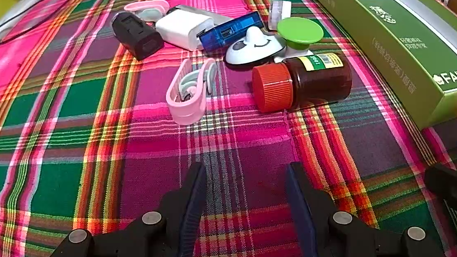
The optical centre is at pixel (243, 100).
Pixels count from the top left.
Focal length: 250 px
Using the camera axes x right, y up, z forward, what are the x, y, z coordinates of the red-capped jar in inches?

1.7, 0.6, 5.4

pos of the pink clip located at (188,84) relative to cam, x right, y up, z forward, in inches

-1.3, 0.5, 6.0

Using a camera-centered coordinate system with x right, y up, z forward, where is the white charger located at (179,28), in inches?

-2.0, 2.4, 7.5

